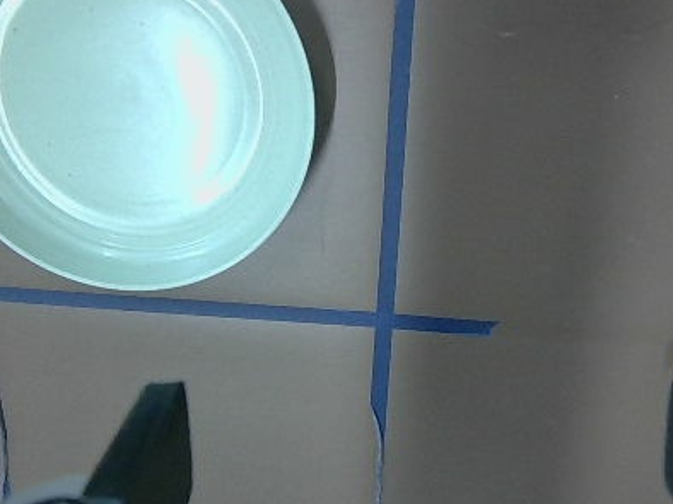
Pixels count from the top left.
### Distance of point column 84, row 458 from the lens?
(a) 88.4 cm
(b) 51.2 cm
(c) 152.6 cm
(b)

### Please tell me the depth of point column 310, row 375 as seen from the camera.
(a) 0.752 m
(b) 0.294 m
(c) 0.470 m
(c)

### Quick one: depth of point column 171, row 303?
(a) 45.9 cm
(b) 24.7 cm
(a)

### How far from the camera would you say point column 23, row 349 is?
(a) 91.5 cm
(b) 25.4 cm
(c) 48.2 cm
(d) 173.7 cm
(c)

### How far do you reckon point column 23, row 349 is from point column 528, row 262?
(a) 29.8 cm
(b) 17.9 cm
(a)

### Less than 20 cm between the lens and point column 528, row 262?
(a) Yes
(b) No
(b)

